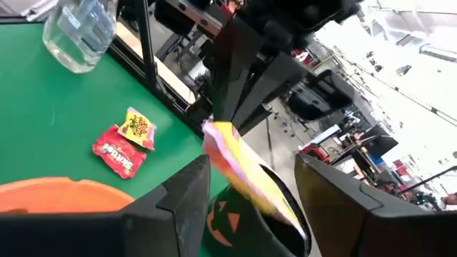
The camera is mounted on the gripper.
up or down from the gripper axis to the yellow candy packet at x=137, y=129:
down
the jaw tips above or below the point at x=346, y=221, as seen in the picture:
above
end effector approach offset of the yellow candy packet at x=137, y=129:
31.0 centimeters
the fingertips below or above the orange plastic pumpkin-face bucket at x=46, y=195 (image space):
above
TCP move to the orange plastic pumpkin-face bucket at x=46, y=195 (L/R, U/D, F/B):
left 14.1 centimeters, down 4.8 centimeters, forward 4.2 centimeters
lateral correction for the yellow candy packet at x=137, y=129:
left
